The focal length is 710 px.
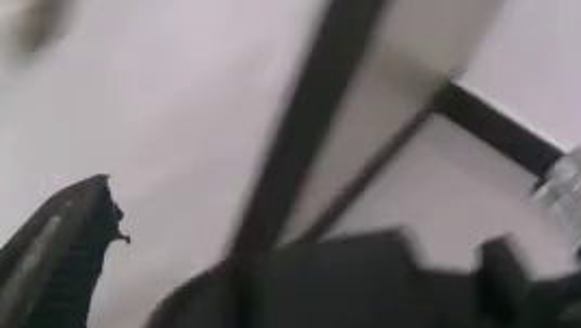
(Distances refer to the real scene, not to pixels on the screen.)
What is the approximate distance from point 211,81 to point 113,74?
0.377ft

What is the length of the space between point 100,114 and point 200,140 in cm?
12.9

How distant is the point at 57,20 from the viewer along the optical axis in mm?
313

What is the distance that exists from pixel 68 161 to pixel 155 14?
0.091 m

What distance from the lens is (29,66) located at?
0.307m

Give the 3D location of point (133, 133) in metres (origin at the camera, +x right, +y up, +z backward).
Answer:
(-0.088, 0.016, -0.407)

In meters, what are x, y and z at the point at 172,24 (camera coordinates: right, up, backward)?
(-0.065, 0.076, -0.405)

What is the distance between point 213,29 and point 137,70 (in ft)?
0.253

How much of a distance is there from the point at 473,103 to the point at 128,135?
1258 mm

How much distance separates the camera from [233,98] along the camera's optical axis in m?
0.516

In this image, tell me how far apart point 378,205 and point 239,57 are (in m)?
0.902

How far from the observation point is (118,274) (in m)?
0.456

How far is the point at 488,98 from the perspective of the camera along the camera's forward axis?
153.1cm

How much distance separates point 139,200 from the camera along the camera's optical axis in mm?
443

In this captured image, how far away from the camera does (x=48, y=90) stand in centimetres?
32.3

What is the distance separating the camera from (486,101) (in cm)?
153.7

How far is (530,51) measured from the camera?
1.444m

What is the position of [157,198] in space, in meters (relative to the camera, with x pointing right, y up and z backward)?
(-0.087, -0.024, -0.467)
